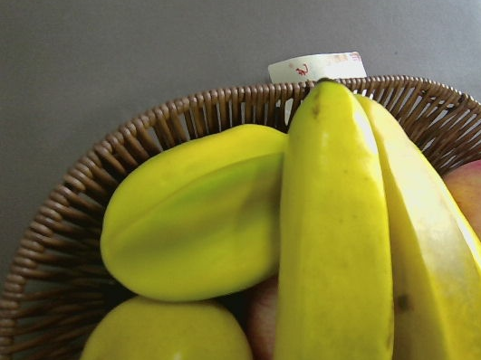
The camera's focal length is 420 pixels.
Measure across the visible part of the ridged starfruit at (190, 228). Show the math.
Real span: about 6.8 cm
Endpoints: (185, 301), (198, 139)
Span in the image = sqrt((198 - 185)^2 + (301 - 139)^2) = 163 px
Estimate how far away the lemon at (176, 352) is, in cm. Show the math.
Real span: about 6.4 cm
Endpoints: (83, 352), (250, 352)
Span in the image = 250 - 83 = 167 px
Depth = focal length * real span / span in the image = 420 * 6.4 / 167 = 16.1 cm
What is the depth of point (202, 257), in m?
0.159
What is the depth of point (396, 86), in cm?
23.5
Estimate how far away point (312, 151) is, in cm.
14.4
